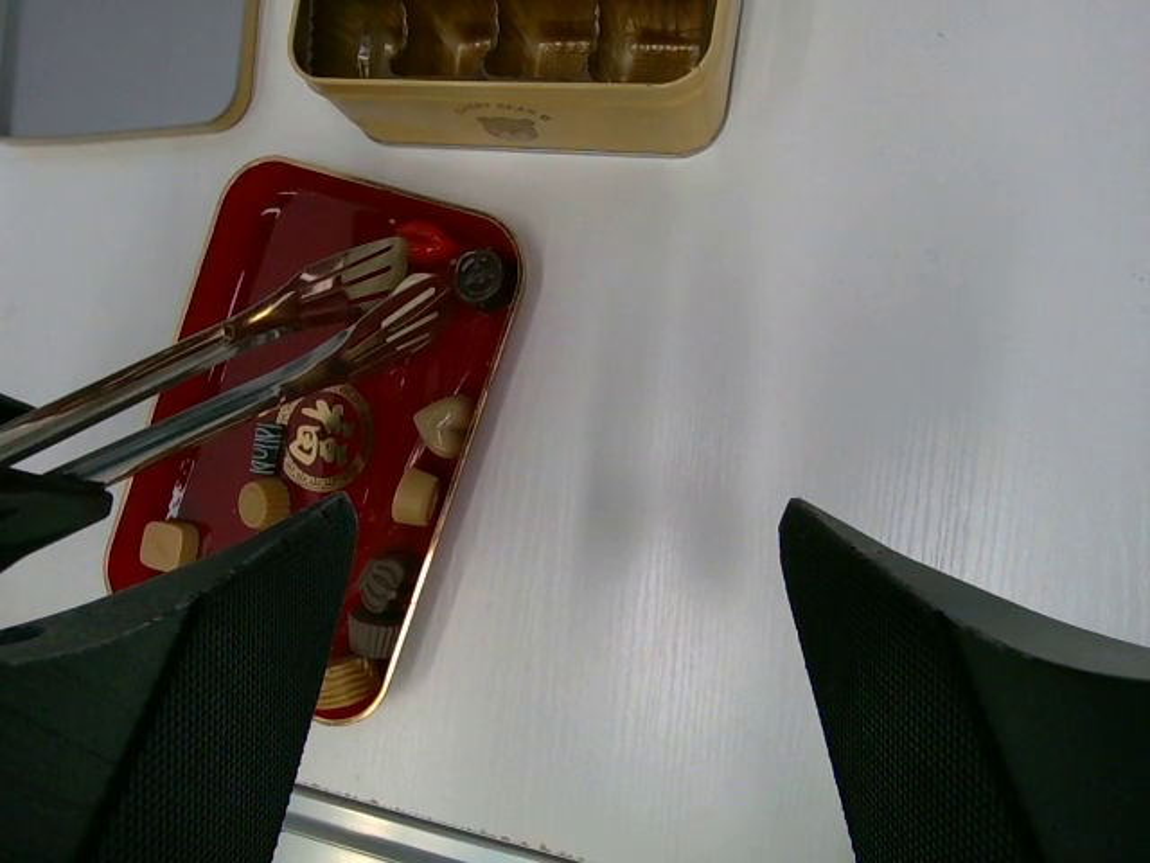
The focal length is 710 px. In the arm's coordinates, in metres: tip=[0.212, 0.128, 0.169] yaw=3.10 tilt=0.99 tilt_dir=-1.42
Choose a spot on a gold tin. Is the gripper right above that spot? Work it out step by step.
Gold tin: at (608, 115)
Going straight down, the gripper lands at: (674, 504)
Error right in the picture ≈ -0.020 m
Error up in the picture ≈ 0.155 m
Picture right, in the arm's axes = (cos(yaw), sin(yaw)) = (cos(3.10), sin(3.10)) = (-0.999, 0.042)
Picture up, in the arm's axes = (-sin(yaw), cos(yaw)) = (-0.042, -0.999)
Move = error right × picture right + error up × picture up = -0.020 × (-0.999, 0.042) + 0.155 × (-0.042, -0.999) = (0.013, -0.156) m
Goal = tip + move = (0.212, 0.128) + (0.013, -0.156) = (0.225, -0.028) m
Length of the move = √(0.013² + (-0.156)²) = 0.157 m
Lined up (within 0.02 m)? 0.157 ≥ 0.02, so no
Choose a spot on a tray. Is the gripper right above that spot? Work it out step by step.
Tray: at (290, 214)
Going straight down, the gripper lands at: (674, 504)
Error right in the picture ≈ -0.194 m
Error up in the picture ≈ 0.144 m
Picture right, in the arm's axes = (cos(yaw), sin(yaw)) = (cos(3.10), sin(3.10)) = (-0.999, 0.042)
Picture up, in the arm's axes = (-sin(yaw), cos(yaw)) = (-0.042, -0.999)
Move = error right × picture right + error up × picture up = -0.194 × (-0.999, 0.042) + 0.144 × (-0.042, -0.999) = (0.188, -0.152) m
Goal = tip + move = (0.212, 0.128) + (0.188, -0.152) = (0.400, -0.024) m
Length of the move = √(0.188² + (-0.152)²) = 0.242 m
Lined up (within 0.02 m)? 0.242 ≥ 0.02, so no
